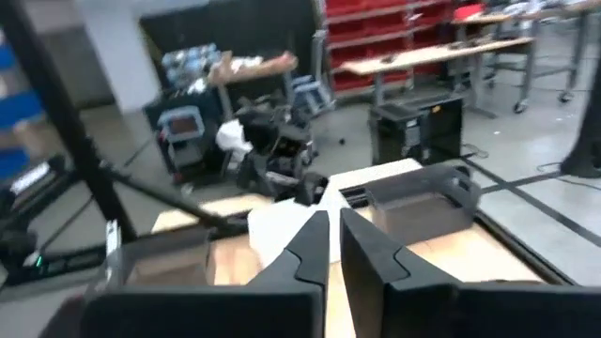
Input: Find the distance between the point at x=525, y=319 and the camera.
(A) 4 centimetres (B) 2 centimetres
Output: A
Input: What is the Euclidean distance between the point at x=464, y=224 and the point at x=525, y=319?
(A) 42 centimetres (B) 27 centimetres (C) 95 centimetres (D) 63 centimetres
Output: D
Input: What distance is the point at x=166, y=65 from the camera at?
(A) 39 centimetres (B) 136 centimetres (C) 253 centimetres (D) 73 centimetres
Output: C
Input: Is the point at x=372, y=41 nearer than 1000 centimetres to the camera or not?
(A) No (B) Yes
Output: B
Input: Which one is closer to the lens, the point at x=512, y=142 or the point at x=353, y=15, in this image?
(A) the point at x=353, y=15 (B) the point at x=512, y=142
Output: B
Input: closer to camera: the point at x=464, y=224 or the point at x=36, y=174?
(A) the point at x=464, y=224 (B) the point at x=36, y=174
Output: A
